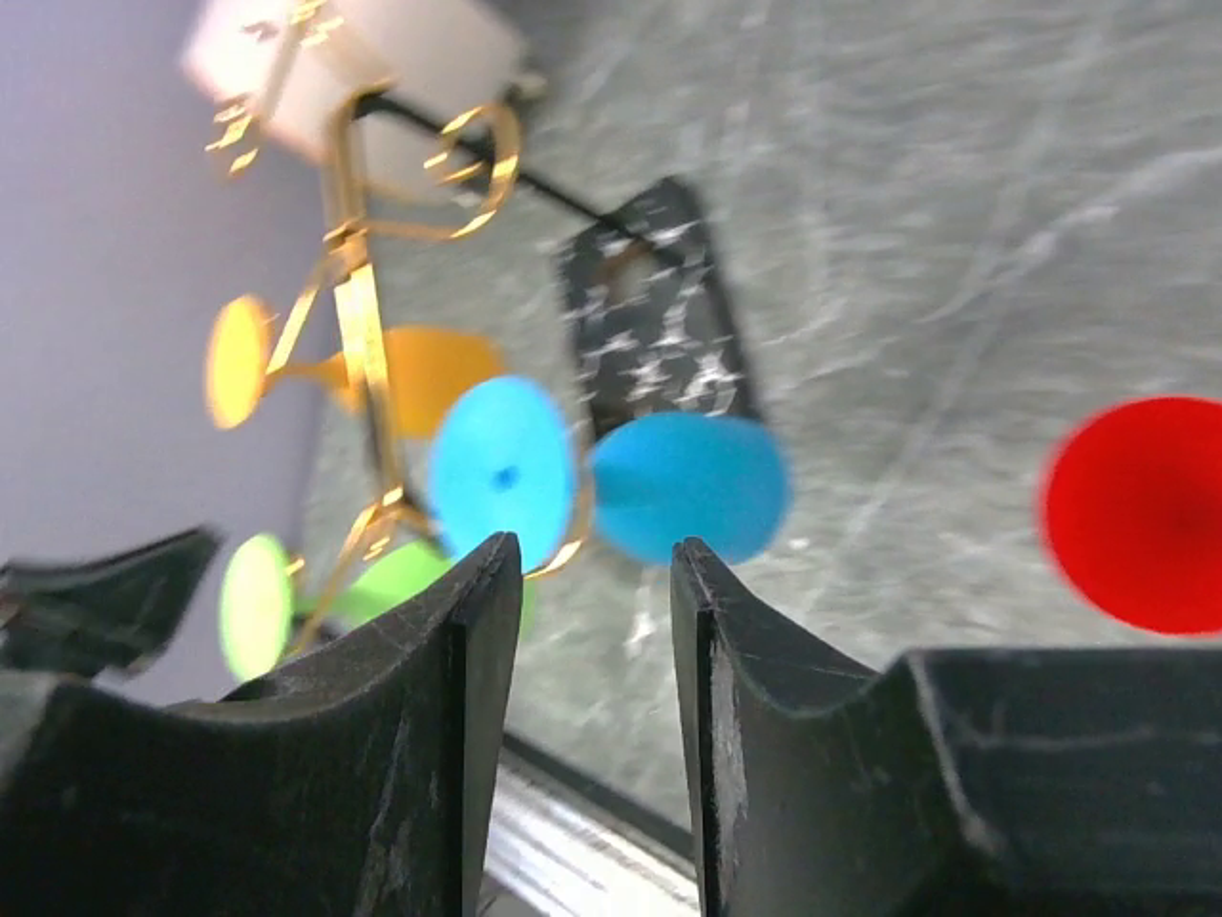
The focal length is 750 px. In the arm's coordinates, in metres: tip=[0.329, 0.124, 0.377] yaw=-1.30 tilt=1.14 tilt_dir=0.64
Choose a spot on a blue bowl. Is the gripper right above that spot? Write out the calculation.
Blue bowl: at (503, 472)
Where the gripper would land: (1001, 548)
Offset right in the image: about -0.114 m
Offset up in the image: about 0.026 m
Image right, in the arm's axes = (cos(yaw), sin(yaw)) = (cos(-1.30), sin(-1.30)) = (0.267, -0.964)
Image up, in the arm's axes = (-sin(yaw), cos(yaw)) = (0.964, 0.267)
Move = offset right * image right + offset up * image up = -0.114 * (0.267, -0.964) + 0.026 * (0.964, 0.267) = (-0.005, 0.117) m
Goal = tip + move = (0.329, 0.124) + (-0.005, 0.117) = (0.324, 0.241) m
Distance to move = sqrt((-0.005)^2 + 0.117^2) = 0.117 m
Lined up (within 0.02 m)? 0.117 >= 0.02, so no
